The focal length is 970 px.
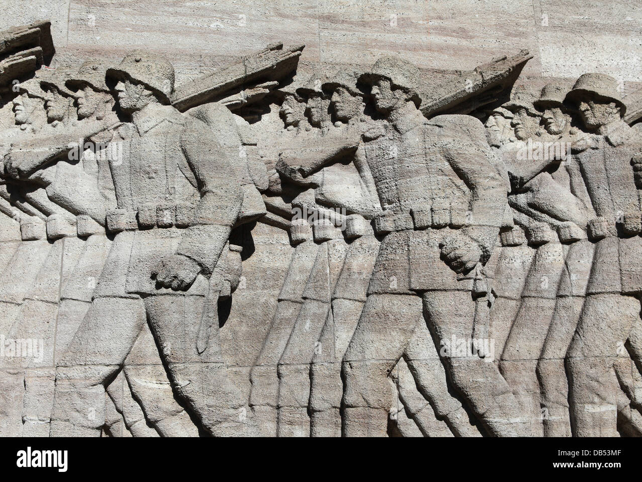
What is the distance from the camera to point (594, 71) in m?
9.48

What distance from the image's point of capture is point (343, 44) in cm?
927

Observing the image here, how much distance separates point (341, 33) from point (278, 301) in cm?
278

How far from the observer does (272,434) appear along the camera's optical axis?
25.9ft

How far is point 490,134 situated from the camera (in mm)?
8785

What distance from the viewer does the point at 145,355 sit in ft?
25.2

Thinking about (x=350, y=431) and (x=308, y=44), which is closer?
(x=350, y=431)

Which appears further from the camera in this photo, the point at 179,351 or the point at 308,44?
the point at 308,44

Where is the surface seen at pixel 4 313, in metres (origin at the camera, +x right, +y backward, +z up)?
(-2.63, -8.00, -0.60)

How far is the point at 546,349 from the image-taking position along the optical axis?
27.0 feet

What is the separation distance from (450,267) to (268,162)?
185cm

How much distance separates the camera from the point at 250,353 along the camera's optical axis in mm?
8186

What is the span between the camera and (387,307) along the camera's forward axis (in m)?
7.85

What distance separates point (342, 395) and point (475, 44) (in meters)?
3.82

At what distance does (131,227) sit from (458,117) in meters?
2.99

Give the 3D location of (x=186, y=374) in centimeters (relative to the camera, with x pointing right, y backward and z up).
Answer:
(-105, -758, -105)

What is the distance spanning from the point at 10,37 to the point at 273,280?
3.10 metres

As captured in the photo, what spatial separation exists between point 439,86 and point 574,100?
1313 millimetres

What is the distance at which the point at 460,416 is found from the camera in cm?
780
